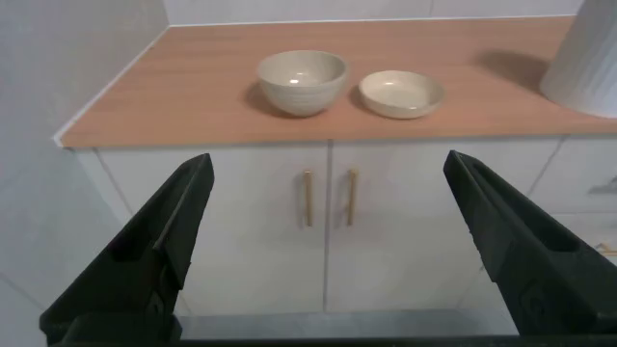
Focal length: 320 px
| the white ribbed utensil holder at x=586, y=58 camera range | 48.1cm |
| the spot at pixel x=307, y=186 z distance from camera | 56.1cm |
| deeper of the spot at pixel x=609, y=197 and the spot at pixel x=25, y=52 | The spot at pixel x=609, y=197 |
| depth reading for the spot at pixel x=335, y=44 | 77.5cm |
